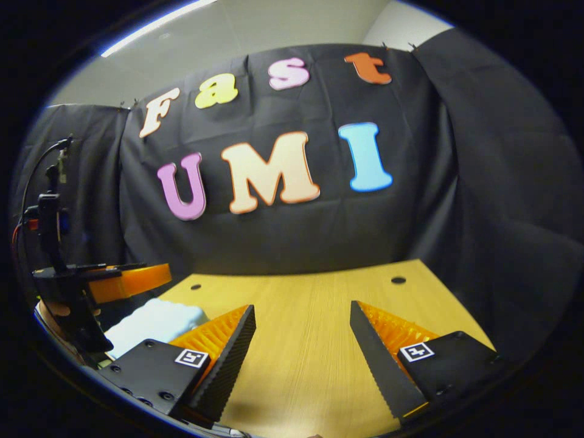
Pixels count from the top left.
(1) Between pixel (403, 331) and pixel (340, 354), which is further from where the shot was taken? Format: JSON
Solution: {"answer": "pixel (340, 354)"}
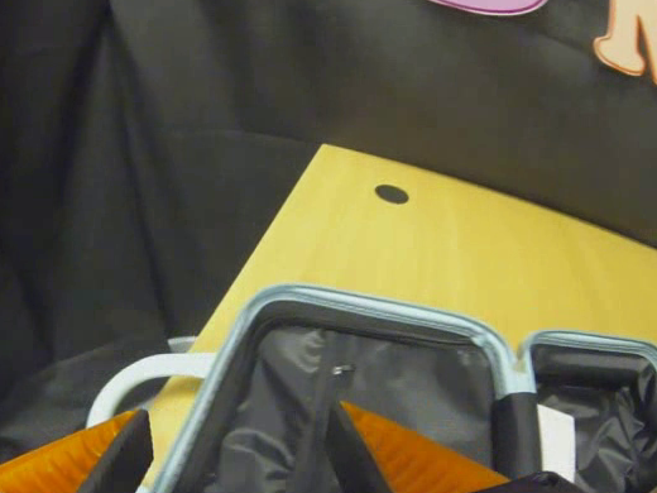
(2) Between the suitcase at (361, 305) and pixel (422, 213), which is further from where the shot was taken? Format: JSON
Solution: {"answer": "pixel (422, 213)"}
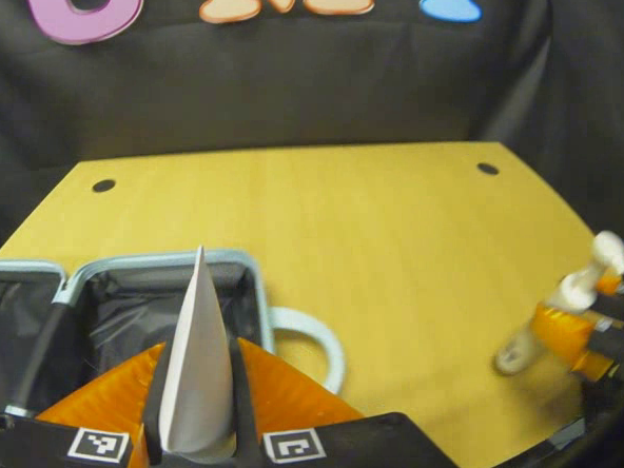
(3) Between pixel (245, 176) and pixel (452, 223), which is further from where the shot was taken? Format: JSON
Solution: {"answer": "pixel (245, 176)"}
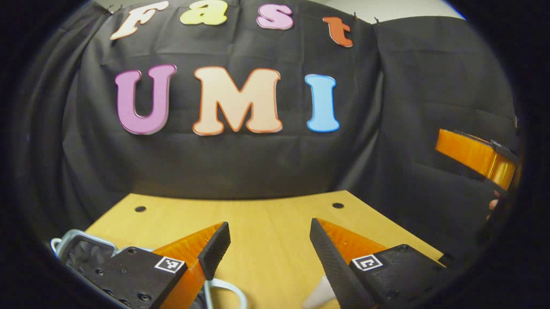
(4) Between pixel (378, 206) and pixel (272, 27), which is further from where the shot was taken? Format: JSON
Solution: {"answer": "pixel (378, 206)"}
